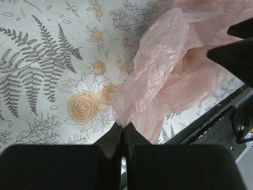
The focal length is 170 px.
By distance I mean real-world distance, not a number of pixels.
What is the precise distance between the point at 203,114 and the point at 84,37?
0.885 ft

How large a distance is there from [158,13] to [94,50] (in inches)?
5.28

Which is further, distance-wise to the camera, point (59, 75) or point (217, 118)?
point (217, 118)

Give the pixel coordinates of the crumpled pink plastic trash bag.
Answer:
[163,75]

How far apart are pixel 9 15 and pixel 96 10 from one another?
0.336ft

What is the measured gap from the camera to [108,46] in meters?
0.237

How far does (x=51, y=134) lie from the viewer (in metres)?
0.199

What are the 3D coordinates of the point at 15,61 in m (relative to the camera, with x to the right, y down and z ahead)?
(-0.119, -0.036, 0.181)

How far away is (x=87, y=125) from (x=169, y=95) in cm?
12.6

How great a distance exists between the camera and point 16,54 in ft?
0.596

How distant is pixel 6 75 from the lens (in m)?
0.177

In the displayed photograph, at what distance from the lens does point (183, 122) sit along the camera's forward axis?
314mm

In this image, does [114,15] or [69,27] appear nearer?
[69,27]

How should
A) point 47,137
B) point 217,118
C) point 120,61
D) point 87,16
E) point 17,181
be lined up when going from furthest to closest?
point 217,118, point 120,61, point 87,16, point 47,137, point 17,181

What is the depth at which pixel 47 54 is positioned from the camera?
19.7 centimetres

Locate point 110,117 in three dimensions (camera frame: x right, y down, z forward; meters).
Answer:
(-0.022, 0.031, 0.238)

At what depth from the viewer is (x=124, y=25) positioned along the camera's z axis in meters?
0.250

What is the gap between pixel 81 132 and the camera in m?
0.217
